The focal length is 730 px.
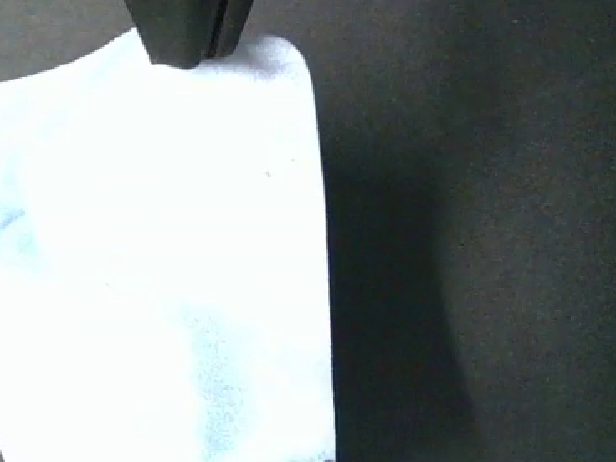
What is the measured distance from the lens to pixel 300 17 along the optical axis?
7.12 inches

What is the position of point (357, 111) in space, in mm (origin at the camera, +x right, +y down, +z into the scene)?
(12, -30, 178)

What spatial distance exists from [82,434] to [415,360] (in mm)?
77

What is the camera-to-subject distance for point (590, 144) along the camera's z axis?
0.169 m

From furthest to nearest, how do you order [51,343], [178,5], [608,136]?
1. [608,136]
2. [51,343]
3. [178,5]

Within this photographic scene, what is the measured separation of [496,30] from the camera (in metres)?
0.173

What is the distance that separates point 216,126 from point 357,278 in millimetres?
75

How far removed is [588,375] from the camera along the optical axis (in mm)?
168

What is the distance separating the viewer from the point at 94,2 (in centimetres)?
19.1

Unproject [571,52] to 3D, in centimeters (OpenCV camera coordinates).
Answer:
(6.3, -4.3, 16.9)

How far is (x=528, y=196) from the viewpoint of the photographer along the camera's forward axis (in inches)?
6.73

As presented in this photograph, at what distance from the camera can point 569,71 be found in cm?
17.0

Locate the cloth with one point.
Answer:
(146,313)

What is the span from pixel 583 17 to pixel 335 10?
0.060 meters

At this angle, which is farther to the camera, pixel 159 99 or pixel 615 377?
pixel 615 377

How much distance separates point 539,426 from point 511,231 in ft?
0.150

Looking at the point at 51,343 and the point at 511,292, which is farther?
the point at 511,292

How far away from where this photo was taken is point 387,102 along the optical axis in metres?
0.177
